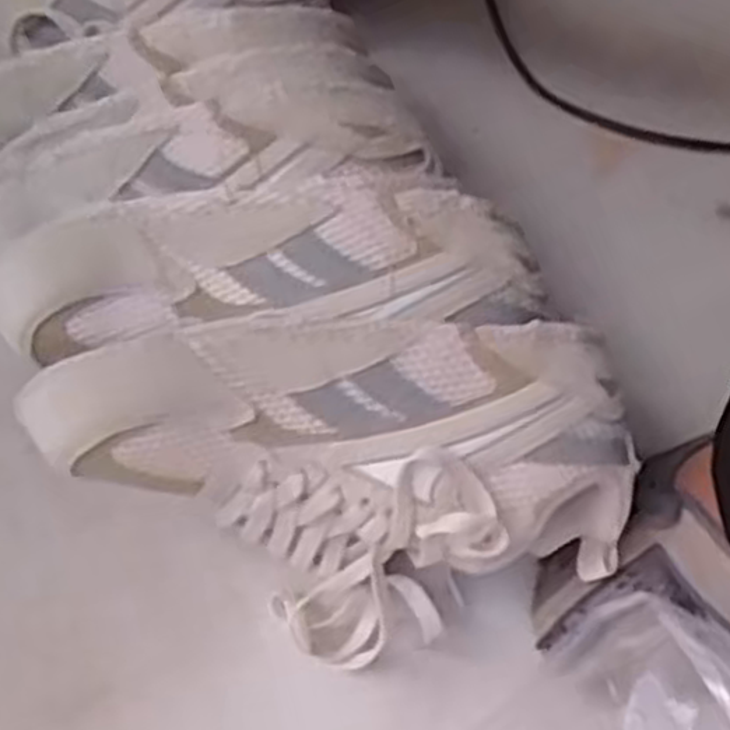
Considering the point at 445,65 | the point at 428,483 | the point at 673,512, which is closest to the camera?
the point at 428,483

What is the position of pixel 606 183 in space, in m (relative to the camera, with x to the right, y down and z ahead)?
(0.136, -0.103, 0.614)

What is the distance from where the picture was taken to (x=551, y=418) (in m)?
0.405

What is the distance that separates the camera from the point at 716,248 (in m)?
0.593

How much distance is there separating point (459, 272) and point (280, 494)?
109mm

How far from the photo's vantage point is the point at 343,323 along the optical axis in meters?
0.397

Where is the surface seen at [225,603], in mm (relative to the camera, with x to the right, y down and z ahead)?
(-62, 106, 480)

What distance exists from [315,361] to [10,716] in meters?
0.215

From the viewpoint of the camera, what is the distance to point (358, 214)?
41.5cm

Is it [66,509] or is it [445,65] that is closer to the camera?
[66,509]

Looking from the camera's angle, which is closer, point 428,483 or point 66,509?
point 428,483

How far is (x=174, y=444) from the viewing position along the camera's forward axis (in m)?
0.398

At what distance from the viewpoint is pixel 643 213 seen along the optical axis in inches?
23.88

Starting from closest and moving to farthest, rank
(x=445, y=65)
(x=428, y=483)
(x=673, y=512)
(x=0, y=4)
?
(x=428, y=483)
(x=673, y=512)
(x=0, y=4)
(x=445, y=65)

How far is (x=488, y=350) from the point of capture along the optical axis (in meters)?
0.398

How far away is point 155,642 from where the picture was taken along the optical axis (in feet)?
1.559

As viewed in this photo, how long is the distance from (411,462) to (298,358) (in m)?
0.057

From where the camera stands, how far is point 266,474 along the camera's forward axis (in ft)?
1.339

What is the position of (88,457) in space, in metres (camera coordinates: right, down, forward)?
(-0.101, 0.034, 0.394)

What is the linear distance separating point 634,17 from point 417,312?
0.374m

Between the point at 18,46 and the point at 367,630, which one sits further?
the point at 18,46

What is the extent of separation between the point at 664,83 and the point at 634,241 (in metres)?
0.154

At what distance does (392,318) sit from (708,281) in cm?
25.3
